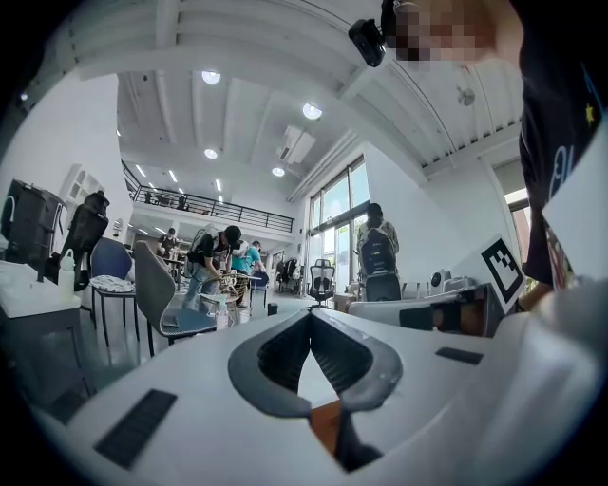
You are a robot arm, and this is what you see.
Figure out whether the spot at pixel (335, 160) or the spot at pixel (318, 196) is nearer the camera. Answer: The spot at pixel (335, 160).
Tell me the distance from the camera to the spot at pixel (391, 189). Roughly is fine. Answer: 2.5 meters.
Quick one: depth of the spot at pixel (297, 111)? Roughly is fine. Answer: 3.5 meters.
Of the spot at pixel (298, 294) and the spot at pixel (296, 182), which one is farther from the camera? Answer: The spot at pixel (296, 182).
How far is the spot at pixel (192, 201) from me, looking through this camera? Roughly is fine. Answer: 5.1 meters.
